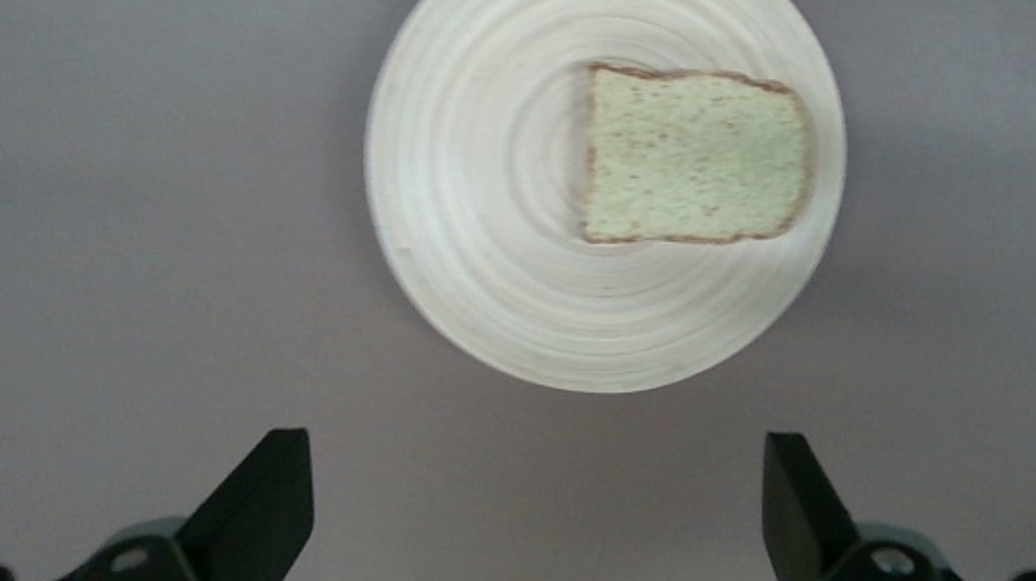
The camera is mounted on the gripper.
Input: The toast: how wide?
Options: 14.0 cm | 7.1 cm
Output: 14.0 cm
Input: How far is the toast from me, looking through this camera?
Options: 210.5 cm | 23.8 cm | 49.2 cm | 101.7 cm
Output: 49.2 cm
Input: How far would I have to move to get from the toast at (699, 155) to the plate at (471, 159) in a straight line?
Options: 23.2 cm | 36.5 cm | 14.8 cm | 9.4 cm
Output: 14.8 cm
